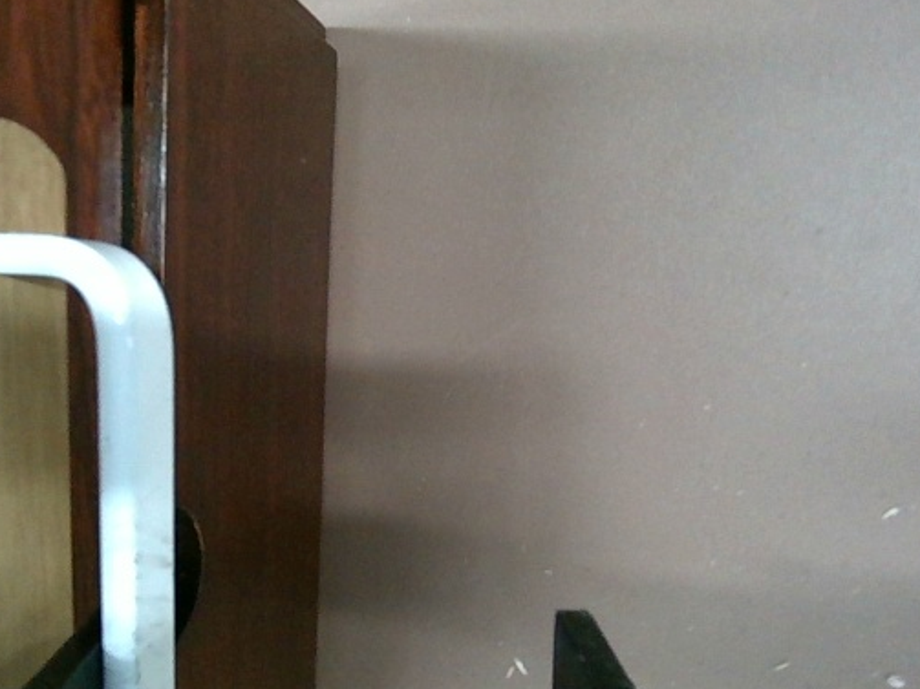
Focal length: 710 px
Question: How far do I shift left or right to line up with the handle @ (138, 536) in inches?
Answer: Left 1.4 inches

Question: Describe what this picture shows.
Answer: A close view of dark reddish-brown wooden furniture with a lighter panel and a curved silvery-white handle on the left, a plain greyish-beige surface on the right, and dark pieces poking in at the bottom edge.

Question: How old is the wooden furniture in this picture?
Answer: The photo doesn't show its age, so I can't tell.

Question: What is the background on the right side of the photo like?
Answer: It is a plain greyish-beige surface with faint shadows and a few small pale marks.

